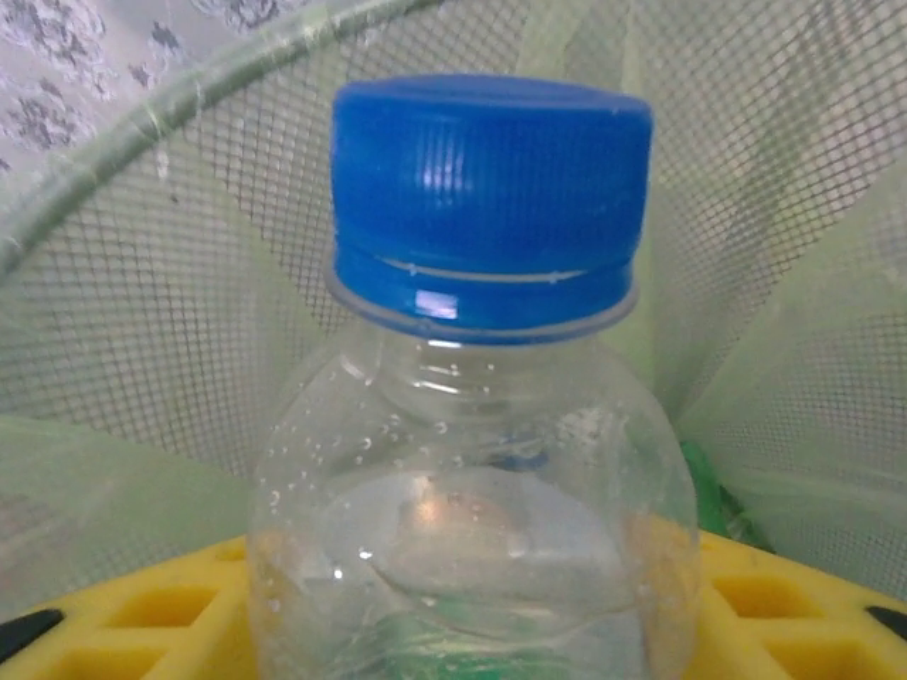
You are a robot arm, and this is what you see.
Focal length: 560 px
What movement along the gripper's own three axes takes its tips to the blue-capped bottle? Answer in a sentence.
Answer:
To bring the fingertips to the blue-capped bottle, the gripper must move 0.1 cm to the right, 2.3 cm up and 1.6 cm back.
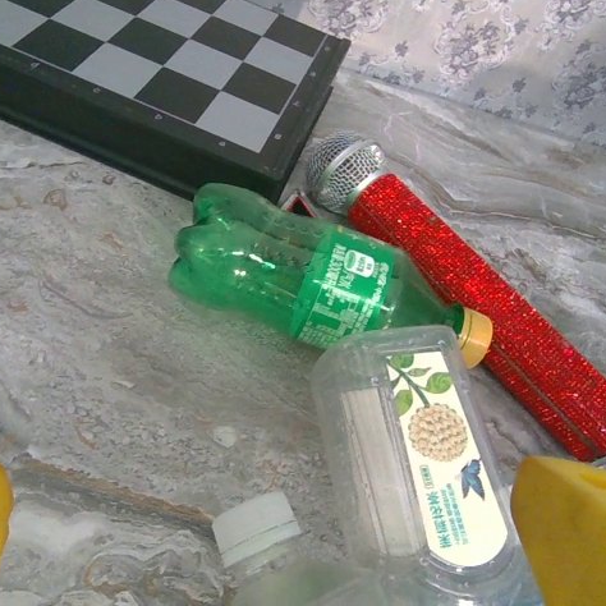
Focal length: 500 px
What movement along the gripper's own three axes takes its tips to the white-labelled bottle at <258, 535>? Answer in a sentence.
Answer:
To bring the fingertips to the white-labelled bottle at <258, 535>, the gripper must move 0.1 cm to the right, 7.8 cm down and 5.4 cm forward.
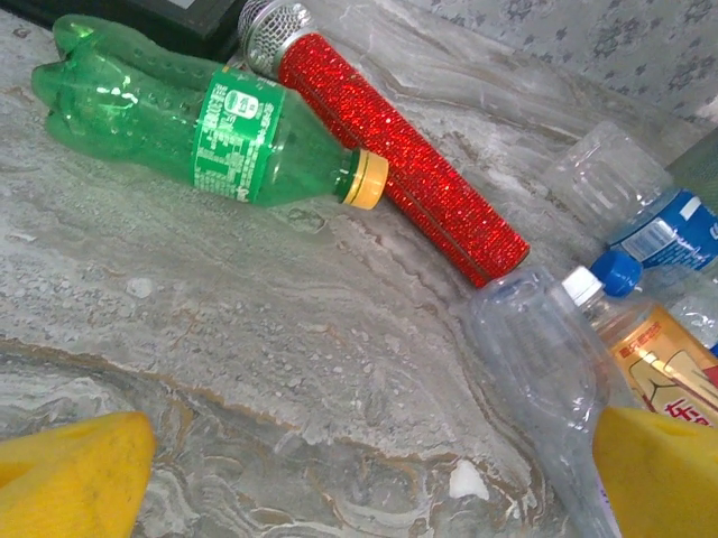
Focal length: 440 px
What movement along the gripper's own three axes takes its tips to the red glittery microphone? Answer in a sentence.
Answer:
To bring the fingertips to the red glittery microphone, the gripper must move 5.4 cm to the left, 8.2 cm up and 22.3 cm forward.
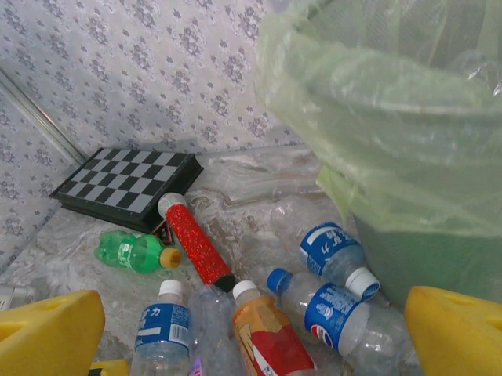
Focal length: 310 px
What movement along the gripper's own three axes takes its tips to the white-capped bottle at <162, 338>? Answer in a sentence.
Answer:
To bring the fingertips to the white-capped bottle at <162, 338>, the gripper must move 10.0 cm to the left, 22.5 cm down and 16.6 cm forward.
